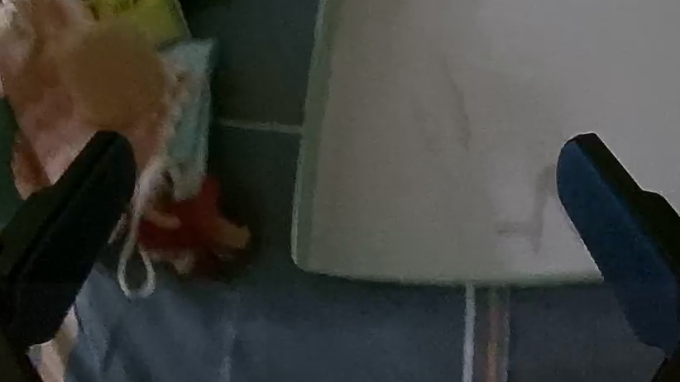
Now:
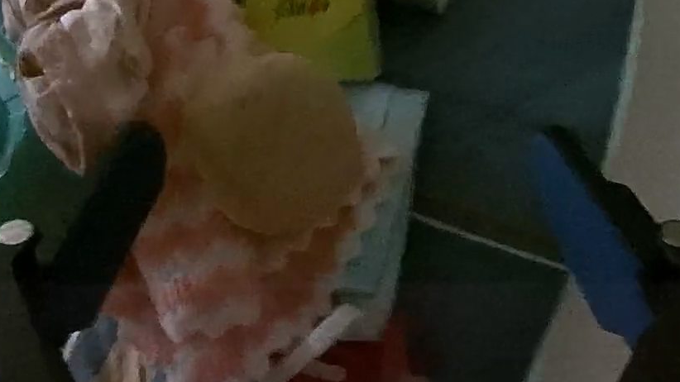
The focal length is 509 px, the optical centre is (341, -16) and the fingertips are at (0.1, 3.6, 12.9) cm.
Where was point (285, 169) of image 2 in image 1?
[117, 83]
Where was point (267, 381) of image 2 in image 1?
[129, 233]
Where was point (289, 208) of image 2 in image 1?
[121, 106]
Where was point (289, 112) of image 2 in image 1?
[111, 46]
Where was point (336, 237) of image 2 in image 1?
[158, 127]
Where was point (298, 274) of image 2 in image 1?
[140, 155]
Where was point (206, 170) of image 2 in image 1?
[73, 91]
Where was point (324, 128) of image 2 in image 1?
[133, 55]
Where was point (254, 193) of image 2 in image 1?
[99, 97]
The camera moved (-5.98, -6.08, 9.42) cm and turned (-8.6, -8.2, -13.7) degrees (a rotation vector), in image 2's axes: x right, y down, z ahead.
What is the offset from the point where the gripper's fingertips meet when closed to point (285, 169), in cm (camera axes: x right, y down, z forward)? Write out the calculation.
Same point in image 1: (117, 83)
Lens distortion: noticeable, but triangulation still works here
With the camera's turn undone = (117, 83) rotated by (8.6, 8.2, 13.7) degrees = (194, -41)
Disparity in y = -41 − 169 = -210 px
Pixels from centre = -41 − (-16) = -25 px
Depth = (focal length × move down − pixels from centre × move ahead) / disparity = (509 × (-6.08) − (-25) × 9.42) / (-210) = (-3094.72 − (-235.5)) / (-210) = -2859.22 / (-210) = 13.6 cm
Right of the camera ≈ -1.6 cm
Down from the camera ≈ 5.2 cm
Offset = (right, down, depth) − fingertips = (-1.6, 5.2, 13.6) − (0.1, 3.6, 12.9) = (-1.7, 1.6, 0.7) cm
Between the fingers? maybe
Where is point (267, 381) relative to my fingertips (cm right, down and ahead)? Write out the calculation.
Same point in image 1: (129, 233)
Lens distortion: too large to triangulate
Depth by eye ≈ 11.5 cm
Right of the camera ≈ -2.2 cm
Down from the camera ≈ 11.7 cm
Offset = (right, down, depth) − fingertips = (-2.2, 11.7, 11.5) − (0.1, 3.6, 12.9) = (-2.3, 8.1, -1.4) cm
Between the fingers? no
